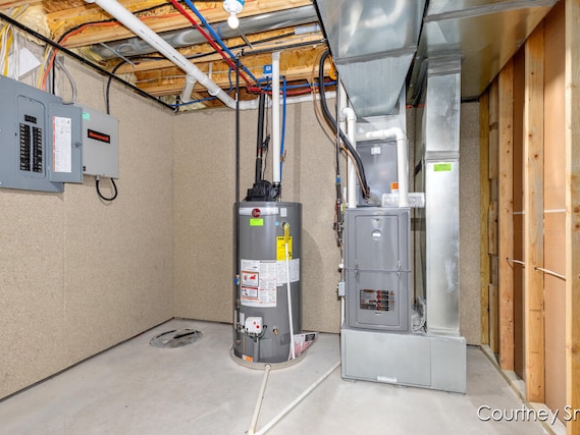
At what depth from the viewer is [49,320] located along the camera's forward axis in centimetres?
221

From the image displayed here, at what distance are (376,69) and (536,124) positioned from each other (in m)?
1.03

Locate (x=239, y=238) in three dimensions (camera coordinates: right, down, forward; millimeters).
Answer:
(-397, 168, 2443)

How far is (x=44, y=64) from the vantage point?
2.20 metres

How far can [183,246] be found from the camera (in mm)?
3471

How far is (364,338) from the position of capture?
2.16 metres

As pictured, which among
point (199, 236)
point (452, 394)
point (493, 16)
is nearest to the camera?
point (493, 16)

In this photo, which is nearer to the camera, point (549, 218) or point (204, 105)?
point (549, 218)

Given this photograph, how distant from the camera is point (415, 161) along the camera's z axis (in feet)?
9.29

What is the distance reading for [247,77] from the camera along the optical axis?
2866mm

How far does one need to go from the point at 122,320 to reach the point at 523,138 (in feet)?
11.3

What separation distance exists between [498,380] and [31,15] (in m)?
4.05

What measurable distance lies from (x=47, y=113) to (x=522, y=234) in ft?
11.0

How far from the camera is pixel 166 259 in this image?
11.1 ft

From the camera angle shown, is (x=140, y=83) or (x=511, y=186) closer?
(x=511, y=186)

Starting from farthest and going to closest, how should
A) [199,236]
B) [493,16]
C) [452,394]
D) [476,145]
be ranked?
[199,236] → [476,145] → [452,394] → [493,16]

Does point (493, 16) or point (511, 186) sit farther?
point (511, 186)

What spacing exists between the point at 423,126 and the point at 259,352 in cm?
208

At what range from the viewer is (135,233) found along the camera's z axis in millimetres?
2992

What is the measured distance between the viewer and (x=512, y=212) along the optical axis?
2.25 meters

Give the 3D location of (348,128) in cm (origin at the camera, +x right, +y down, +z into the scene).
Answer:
(44, -67, 234)

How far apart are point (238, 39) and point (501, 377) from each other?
323 centimetres

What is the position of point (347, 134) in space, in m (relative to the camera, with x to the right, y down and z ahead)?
(0.44, -0.63, 2.35)
